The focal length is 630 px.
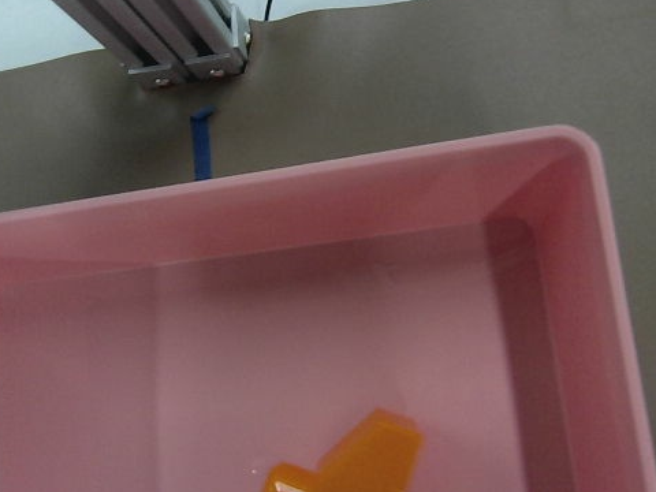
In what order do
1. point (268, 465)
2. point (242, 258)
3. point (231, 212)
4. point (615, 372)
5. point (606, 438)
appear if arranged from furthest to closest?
point (242, 258) > point (268, 465) > point (231, 212) > point (606, 438) > point (615, 372)

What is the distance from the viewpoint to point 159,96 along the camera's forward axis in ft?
1.22

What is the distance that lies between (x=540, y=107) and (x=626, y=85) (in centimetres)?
4.4

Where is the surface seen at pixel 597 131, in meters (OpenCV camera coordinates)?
(0.138, -0.059, 0.321)

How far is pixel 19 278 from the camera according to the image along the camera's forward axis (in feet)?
1.16

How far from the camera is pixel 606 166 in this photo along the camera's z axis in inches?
12.50

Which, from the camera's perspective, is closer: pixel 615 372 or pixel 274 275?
pixel 615 372

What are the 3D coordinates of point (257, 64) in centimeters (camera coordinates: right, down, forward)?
(-4.1, -10.5, 36.1)

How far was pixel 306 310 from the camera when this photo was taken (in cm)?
33.3

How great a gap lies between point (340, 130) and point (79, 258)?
0.506 ft

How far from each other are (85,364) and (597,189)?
277 mm

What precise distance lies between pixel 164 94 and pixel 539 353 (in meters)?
0.25

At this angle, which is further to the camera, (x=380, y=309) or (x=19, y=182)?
(x=19, y=182)

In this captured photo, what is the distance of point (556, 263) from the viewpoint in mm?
286

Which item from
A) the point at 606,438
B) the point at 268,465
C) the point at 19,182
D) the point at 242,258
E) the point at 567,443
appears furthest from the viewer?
the point at 19,182

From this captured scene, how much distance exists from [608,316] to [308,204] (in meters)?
0.13

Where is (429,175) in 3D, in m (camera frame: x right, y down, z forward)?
(0.041, -0.028, 0.252)

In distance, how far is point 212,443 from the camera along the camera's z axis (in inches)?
13.01

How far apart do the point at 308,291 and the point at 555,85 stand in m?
0.17

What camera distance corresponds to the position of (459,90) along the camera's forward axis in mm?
339

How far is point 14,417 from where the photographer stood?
355 mm

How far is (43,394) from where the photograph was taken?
0.35m

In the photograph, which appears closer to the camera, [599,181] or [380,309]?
[599,181]
